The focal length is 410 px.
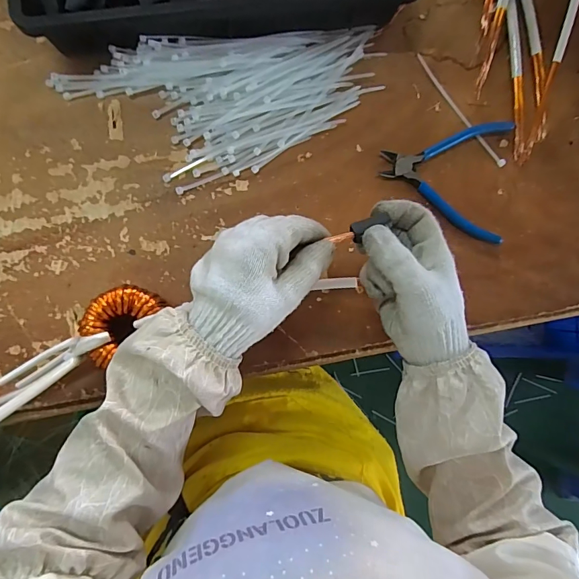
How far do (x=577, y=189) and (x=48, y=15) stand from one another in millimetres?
543

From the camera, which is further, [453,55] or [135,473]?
[453,55]

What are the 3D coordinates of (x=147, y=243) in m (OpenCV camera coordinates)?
(-0.142, -0.046, 0.408)

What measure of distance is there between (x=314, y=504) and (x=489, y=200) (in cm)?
34.8

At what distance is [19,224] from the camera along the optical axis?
1.313 ft

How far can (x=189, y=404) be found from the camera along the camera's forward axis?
0.995 ft

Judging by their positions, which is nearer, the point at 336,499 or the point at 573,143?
the point at 336,499

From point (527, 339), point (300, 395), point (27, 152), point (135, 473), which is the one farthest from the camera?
point (527, 339)

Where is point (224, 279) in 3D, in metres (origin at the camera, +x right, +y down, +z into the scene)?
(-0.047, -0.008, 0.297)

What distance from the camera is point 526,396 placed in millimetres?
1205

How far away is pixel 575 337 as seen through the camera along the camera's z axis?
3.502 ft

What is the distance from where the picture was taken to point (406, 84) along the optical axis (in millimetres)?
436

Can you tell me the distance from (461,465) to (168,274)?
32.1cm

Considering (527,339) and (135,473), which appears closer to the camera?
(135,473)

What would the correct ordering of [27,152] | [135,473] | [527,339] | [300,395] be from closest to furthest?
1. [135,473]
2. [27,152]
3. [300,395]
4. [527,339]

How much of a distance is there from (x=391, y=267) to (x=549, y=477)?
1.29 meters

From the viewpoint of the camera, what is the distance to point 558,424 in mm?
1188

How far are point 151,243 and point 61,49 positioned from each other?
0.681 ft

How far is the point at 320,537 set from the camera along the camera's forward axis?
0.827ft

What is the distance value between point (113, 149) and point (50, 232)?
0.10 meters

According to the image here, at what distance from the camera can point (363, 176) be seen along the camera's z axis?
42.8cm

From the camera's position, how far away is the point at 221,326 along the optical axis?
0.983ft

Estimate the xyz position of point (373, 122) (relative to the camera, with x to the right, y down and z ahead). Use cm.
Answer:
(8.9, -17.6, 43.0)
